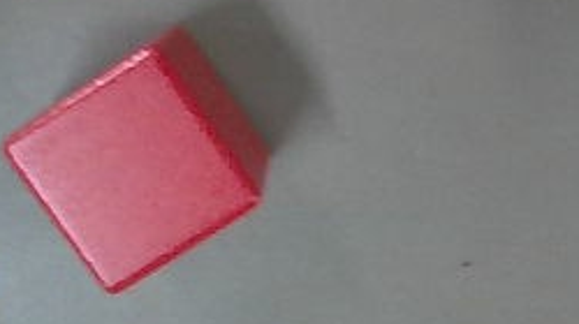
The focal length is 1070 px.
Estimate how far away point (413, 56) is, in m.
0.316
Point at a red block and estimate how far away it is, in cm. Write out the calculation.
Location: (147, 160)
Edge pixels: (91, 84), (196, 242)
Apparent size = sqrt((196 - 91)**2 + (242 - 84)**2) = 190 px
Real size ~ 4.8 cm
Distance from the camera = focal length * real size / apparent size = 1070 * 4.8 / 190 = 27.0 cm
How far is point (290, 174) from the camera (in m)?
0.323
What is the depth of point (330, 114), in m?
0.319
